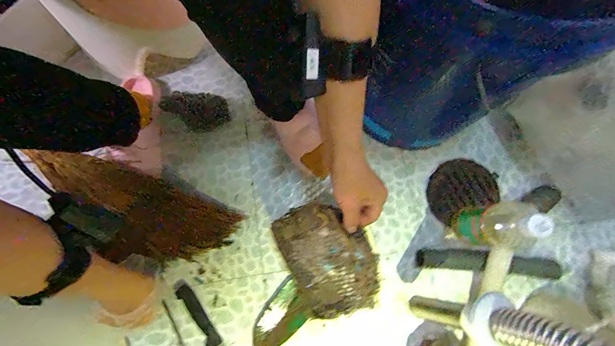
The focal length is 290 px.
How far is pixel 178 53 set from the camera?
57.4 cm

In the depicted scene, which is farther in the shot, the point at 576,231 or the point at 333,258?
the point at 576,231

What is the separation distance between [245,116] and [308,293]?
356mm

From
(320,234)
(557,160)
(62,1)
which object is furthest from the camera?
(557,160)

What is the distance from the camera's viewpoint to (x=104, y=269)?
36.0cm

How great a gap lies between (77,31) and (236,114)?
0.977 ft

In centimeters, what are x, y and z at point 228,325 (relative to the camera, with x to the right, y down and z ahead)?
(-13.6, 26.2, 49.3)

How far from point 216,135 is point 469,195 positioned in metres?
0.494

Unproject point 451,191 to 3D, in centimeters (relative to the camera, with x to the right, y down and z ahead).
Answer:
(26.7, 3.5, 53.1)

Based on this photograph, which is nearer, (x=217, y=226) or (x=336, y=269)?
(x=336, y=269)

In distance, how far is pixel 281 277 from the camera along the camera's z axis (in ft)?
1.689

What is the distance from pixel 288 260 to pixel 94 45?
521 mm

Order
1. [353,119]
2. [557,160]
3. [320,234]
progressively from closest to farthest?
1. [353,119]
2. [320,234]
3. [557,160]

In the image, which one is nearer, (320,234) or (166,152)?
(320,234)

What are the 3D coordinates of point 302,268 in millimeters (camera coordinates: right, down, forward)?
(-7, 138, 413)

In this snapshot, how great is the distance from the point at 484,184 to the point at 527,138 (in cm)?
11.3

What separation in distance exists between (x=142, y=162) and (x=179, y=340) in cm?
31.4

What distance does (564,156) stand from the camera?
48.0cm

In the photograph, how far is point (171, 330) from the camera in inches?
19.25

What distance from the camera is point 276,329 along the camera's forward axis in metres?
0.490

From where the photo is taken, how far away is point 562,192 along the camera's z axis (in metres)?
0.504

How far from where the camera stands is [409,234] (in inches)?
20.75

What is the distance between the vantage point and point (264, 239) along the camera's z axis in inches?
20.67
